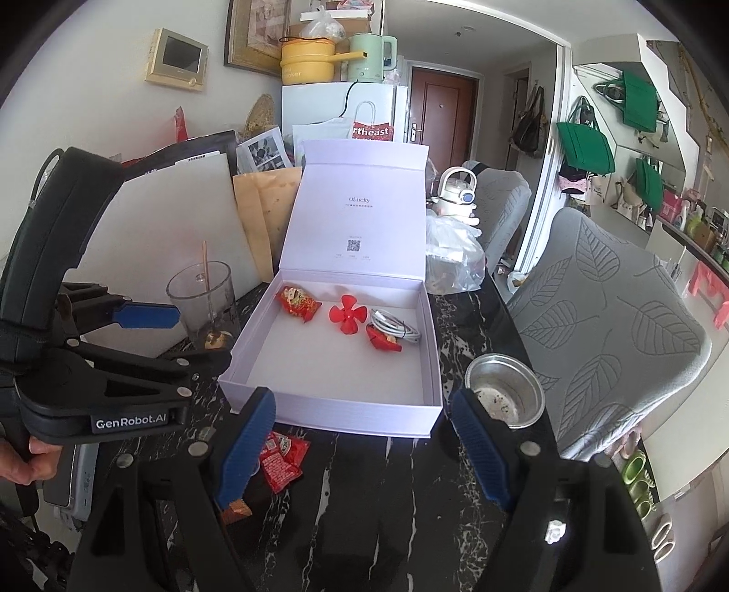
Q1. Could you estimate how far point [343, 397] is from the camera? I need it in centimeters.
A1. 31.2

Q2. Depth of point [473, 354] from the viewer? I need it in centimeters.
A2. 37.9

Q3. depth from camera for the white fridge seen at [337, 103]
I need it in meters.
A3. 0.873

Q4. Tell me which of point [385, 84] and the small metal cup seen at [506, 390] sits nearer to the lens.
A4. small metal cup seen at [506, 390]

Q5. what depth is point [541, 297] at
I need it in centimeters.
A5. 49.8

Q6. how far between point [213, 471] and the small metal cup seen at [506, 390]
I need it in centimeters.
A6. 32.9

